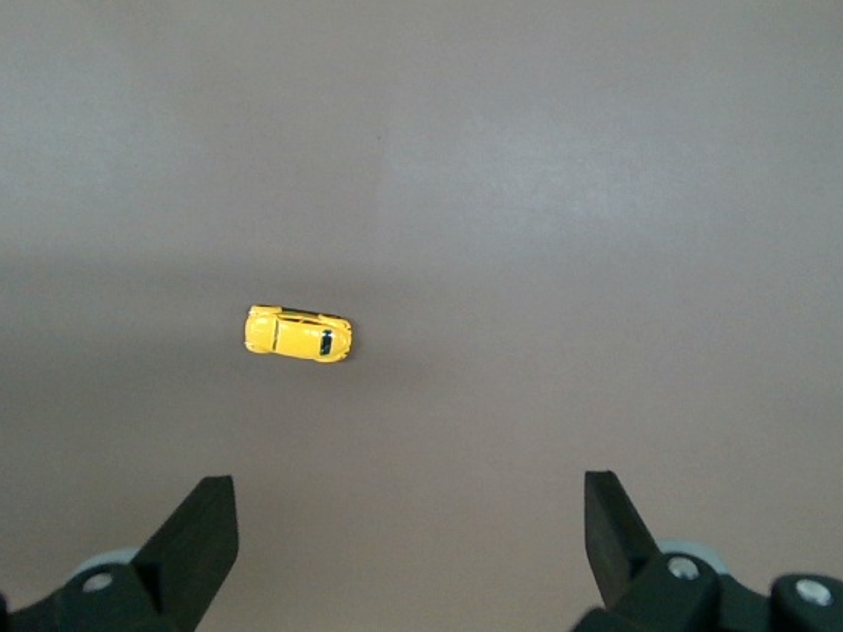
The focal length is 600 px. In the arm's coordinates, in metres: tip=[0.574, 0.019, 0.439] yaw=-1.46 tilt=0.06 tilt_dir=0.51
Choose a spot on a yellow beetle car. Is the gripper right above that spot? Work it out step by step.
Yellow beetle car: at (282, 332)
Spot straight below the gripper: (446, 296)
Error right in the picture ≈ -0.156 m
Error up in the picture ≈ -0.027 m
Picture right, in the arm's axes = (cos(yaw), sin(yaw)) = (cos(-1.46), sin(-1.46)) = (0.111, -0.994)
Picture up, in the arm's axes = (-sin(yaw), cos(yaw)) = (0.994, 0.111)
Move = error right * picture right + error up * picture up = -0.156 * (0.111, -0.994) + (-0.027) * (0.994, 0.111) = (-0.044, 0.152) m
Target = tip + move = (0.574, 0.019) + (-0.044, 0.152) = (0.530, 0.171) m
Length of the move = sqrt((-0.044)^2 + 0.152^2) = 0.158 m
Lined up (within 0.02 m)? 0.158 >= 0.02, so no
